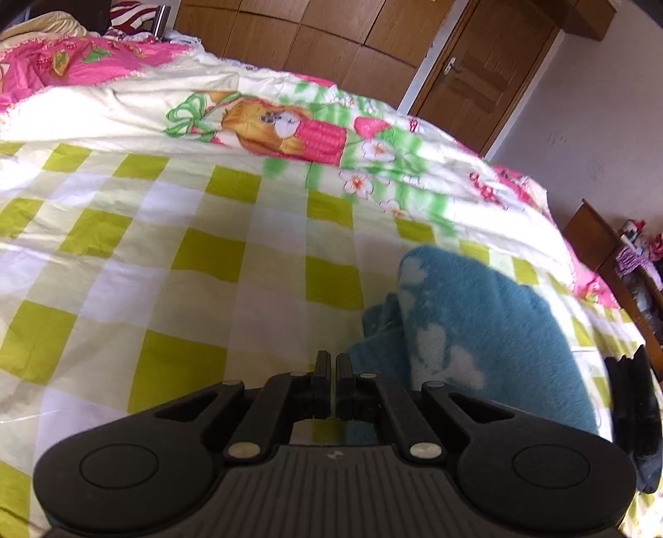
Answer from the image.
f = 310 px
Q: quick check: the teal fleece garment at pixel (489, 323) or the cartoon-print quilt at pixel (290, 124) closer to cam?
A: the teal fleece garment
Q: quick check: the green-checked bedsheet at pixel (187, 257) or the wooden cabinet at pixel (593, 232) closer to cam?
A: the green-checked bedsheet
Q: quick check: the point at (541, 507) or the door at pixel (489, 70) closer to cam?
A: the point at (541, 507)
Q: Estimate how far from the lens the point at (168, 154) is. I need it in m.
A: 0.296 metres
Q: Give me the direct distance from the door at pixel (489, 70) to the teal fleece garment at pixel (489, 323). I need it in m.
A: 2.924 metres
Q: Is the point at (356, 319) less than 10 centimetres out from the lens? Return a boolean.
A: false
